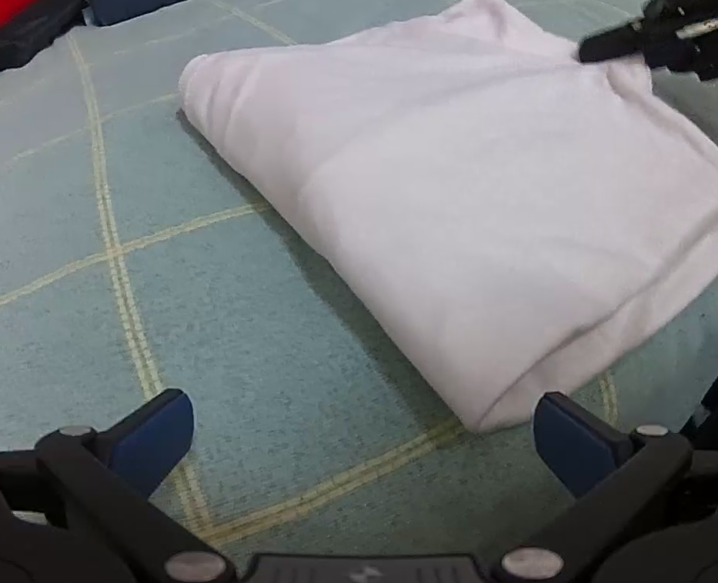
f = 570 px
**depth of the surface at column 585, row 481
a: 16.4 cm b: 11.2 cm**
b

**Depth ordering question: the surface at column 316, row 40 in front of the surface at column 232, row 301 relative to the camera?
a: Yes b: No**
b

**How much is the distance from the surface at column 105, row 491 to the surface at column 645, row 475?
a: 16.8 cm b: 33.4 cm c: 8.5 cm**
c

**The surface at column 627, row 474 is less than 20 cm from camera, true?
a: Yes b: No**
a

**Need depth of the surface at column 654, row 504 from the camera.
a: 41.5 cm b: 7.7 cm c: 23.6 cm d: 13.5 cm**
b

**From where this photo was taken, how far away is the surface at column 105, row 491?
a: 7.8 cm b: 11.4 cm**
a

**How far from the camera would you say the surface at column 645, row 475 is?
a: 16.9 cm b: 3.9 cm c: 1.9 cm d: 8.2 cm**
d

